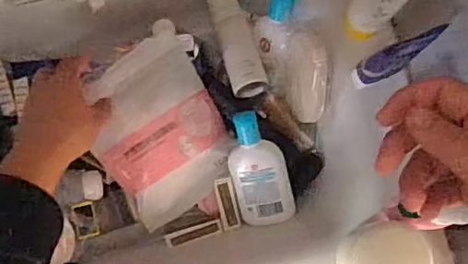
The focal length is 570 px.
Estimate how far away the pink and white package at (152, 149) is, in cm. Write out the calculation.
Edges: (113, 64), (205, 196)
Physical size ≈ 17.5 cm
Apparent size = √((205 − 113)² + (196 − 64)²) = 161 px
Distance = focal length × physical size ÷ apparent size = 570 × 17.5 ÷ 161 = 62.0 cm
